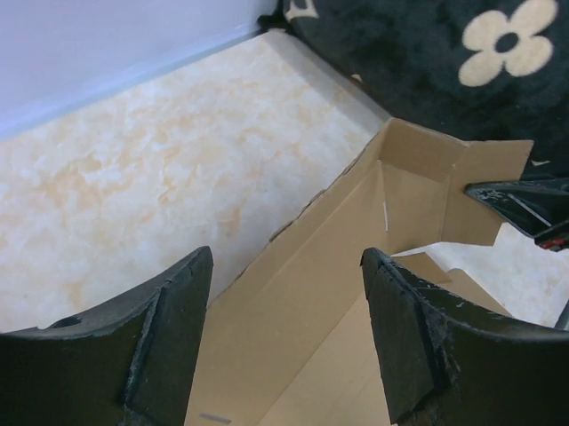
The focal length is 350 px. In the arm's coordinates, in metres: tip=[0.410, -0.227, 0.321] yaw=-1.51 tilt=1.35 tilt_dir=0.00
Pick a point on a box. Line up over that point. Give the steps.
Box: pixel (382, 209)
Where the gripper would land: (236, 341)
Error right in the image ≈ 0.132 m
Error up in the image ≈ 0.119 m
Image right, in the arm's axes = (cos(yaw), sin(yaw)) = (cos(-1.51), sin(-1.51)) = (0.061, -0.998)
Image up, in the arm's axes = (-sin(yaw), cos(yaw)) = (0.998, 0.061)
Move = error right × image right + error up × image up = 0.132 × (0.061, -0.998) + 0.119 × (0.998, 0.061) = (0.127, -0.124) m
Target = tip + move = (0.410, -0.227) + (0.127, -0.124) = (0.537, -0.351) m
Distance to move = √(0.127² + (-0.124)²) = 0.177 m
Lined up before moving (within 0.02 m)? 0.177 ≥ 0.02, so no
